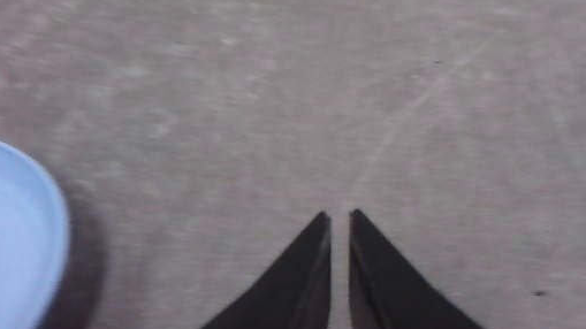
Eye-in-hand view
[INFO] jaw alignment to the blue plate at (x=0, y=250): Left: 15.8 centimetres / down: 7.9 centimetres.
